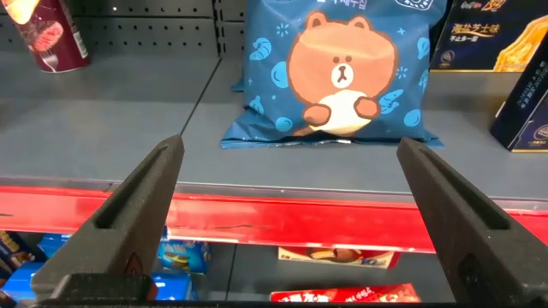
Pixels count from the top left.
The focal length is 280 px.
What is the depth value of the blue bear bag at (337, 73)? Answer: ~24.7 centimetres
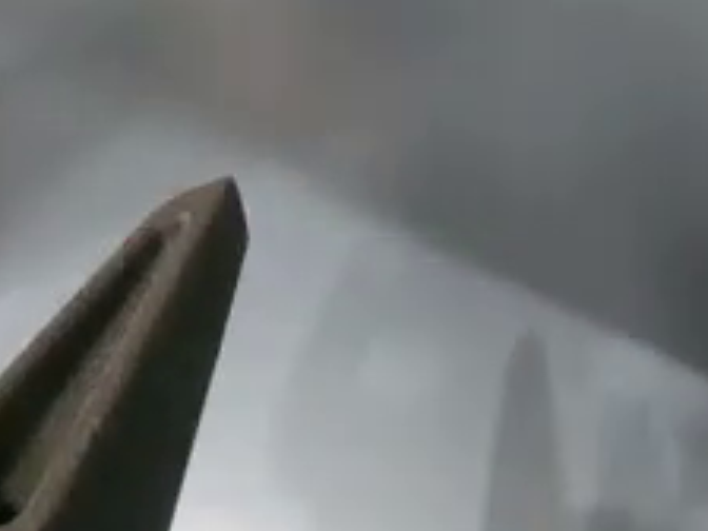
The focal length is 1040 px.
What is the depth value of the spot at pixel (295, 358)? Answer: ~30.4 centimetres
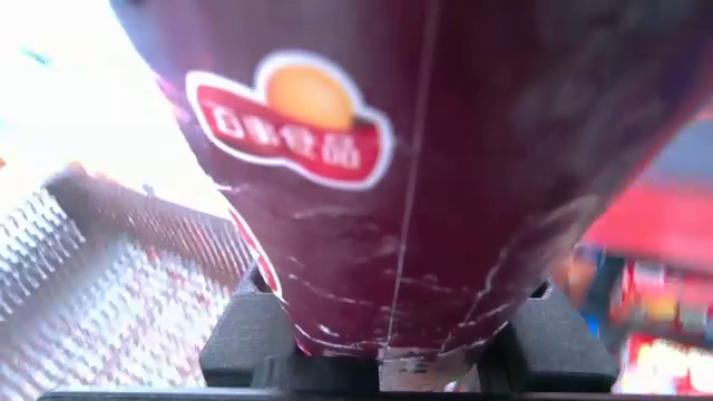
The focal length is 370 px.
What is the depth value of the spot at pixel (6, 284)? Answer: ~40.4 centimetres
